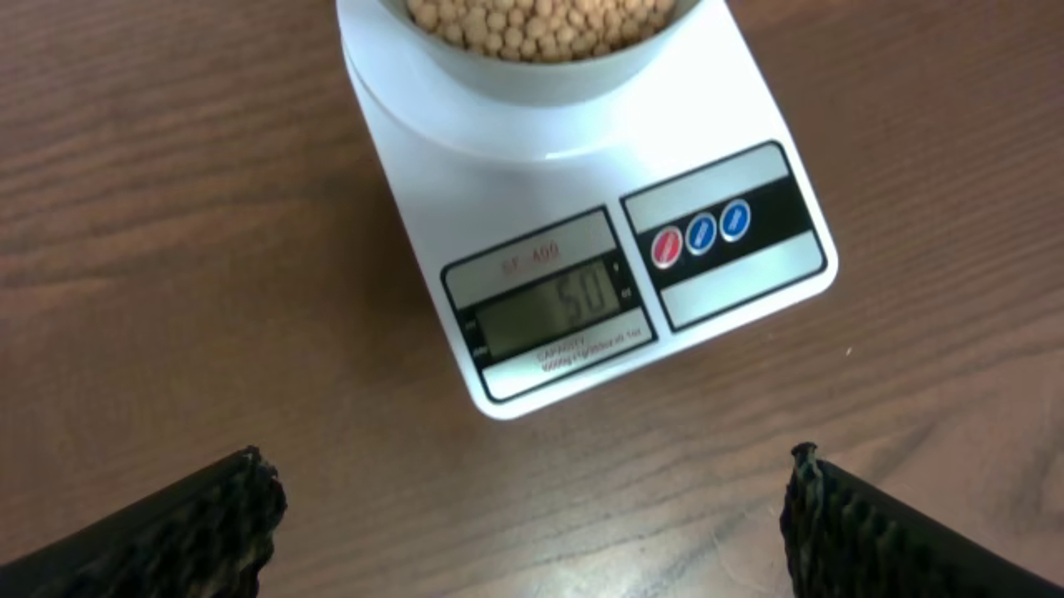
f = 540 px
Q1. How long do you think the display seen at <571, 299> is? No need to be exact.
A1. Roughly 51 millimetres

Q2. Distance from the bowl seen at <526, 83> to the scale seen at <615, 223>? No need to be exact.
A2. Roughly 63 millimetres

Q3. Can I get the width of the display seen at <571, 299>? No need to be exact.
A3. Roughly 21 millimetres

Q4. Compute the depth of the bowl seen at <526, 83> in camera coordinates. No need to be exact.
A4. Roughly 169 millimetres

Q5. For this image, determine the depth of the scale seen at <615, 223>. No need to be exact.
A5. Roughly 206 millimetres

